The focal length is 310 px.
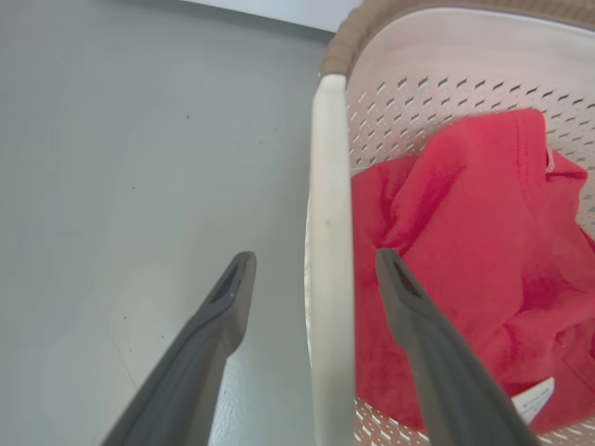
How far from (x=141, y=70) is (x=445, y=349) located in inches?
12.34

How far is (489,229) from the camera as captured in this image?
0.15m

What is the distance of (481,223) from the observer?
0.16 metres

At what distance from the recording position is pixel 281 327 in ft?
0.80

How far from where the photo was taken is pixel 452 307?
15.1 centimetres

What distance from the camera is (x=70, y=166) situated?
25.3cm

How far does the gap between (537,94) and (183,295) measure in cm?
27.6

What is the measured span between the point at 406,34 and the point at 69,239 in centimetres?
27.2

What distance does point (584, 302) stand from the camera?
135 mm

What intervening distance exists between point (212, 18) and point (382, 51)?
22.5 cm

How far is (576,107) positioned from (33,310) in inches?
15.78

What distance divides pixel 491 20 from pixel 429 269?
0.398 feet

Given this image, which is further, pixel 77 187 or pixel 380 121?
pixel 77 187

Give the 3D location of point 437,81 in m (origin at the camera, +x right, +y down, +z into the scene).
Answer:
(0.076, -0.077, 0.156)

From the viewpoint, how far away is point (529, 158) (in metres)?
0.17

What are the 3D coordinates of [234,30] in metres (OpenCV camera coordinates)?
(-0.060, -0.183, 0.282)

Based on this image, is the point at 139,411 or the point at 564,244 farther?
the point at 564,244

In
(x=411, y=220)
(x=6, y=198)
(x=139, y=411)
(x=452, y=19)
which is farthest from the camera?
(x=6, y=198)

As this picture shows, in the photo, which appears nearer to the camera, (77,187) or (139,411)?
(139,411)

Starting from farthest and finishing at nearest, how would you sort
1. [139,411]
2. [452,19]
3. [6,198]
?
[6,198] → [452,19] → [139,411]

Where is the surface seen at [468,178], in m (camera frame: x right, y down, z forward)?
(0.095, -0.025, 0.161)

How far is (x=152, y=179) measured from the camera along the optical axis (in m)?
0.25

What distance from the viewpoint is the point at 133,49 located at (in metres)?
0.27
